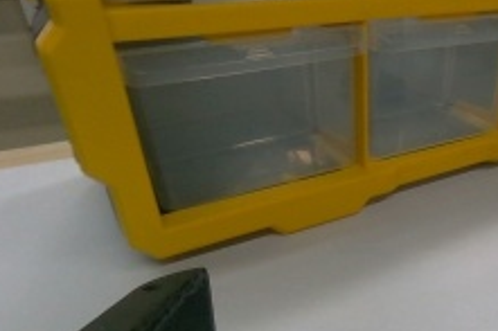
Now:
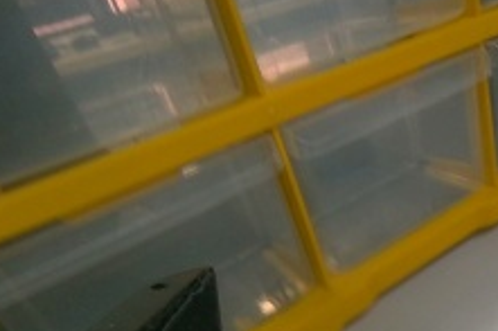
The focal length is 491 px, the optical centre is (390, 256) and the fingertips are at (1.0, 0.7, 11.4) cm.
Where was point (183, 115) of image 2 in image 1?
out of view
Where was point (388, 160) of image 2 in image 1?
[420, 97]
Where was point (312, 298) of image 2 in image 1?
[349, 170]
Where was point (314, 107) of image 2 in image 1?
[395, 16]
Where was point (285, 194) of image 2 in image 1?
[355, 74]
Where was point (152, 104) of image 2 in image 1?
out of view
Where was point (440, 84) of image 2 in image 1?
[488, 30]
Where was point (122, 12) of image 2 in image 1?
out of view
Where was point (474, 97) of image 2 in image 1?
out of view
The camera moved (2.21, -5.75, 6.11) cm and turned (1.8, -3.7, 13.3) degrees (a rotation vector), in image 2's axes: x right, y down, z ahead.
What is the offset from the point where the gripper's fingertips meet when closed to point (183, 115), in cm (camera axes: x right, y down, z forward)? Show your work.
In image 1: out of view, so can't triangulate
Depth ≈ 17.8 cm
Right of the camera = (x - centre x) * depth / focal length = (183 - 390) * 17.8 / 491 = -7.5 cm
Down from the camera = (y - centre y) * depth / focal length = (115 - 256) * 17.8 / 491 = -5.1 cm
From the fingertips = (right, down, depth) - fingertips = (-7.5, -5.1, 17.8) - (1.0, 0.7, 11.4) = (-8.5, -5.8, 6.4) cm
If I closed now, would that point be between the fingertips? no
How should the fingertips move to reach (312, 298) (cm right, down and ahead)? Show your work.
In image 1: (349, 170)
Lens distortion: small
With the camera's turn undone = (349, 170) rotated by (-1.8, 3.7, -13.3) degrees = (364, 194)
Disparity in y = 194 - 298 = -104 px
Pixels from centre = 194 - 256 = -62 px
Depth = (focal length * move down - pixels from centre * move ahead) / disparity = (491 * (-5.75) - (-62) * 6.11) / (-104) = (-2823.25 - (-378.82)) / (-104) = -2444.43 / (-104) = 23.5 cm
Right of the camera = (x - centre x) * depth / focal length = (312 - 390) * 23.5 / 491 = -3.7 cm
Down from the camera = (y - centre y) * depth / focal length = (298 - 256) * 23.5 / 491 = 2.0 cm
From the fingertips = (right, down, depth) - fingertips = (-3.7, 2.0, 23.5) - (1.0, 0.7, 11.4) = (-4.7, 1.3, 12.1) cm
If I closed now, would that point be between the fingertips? no
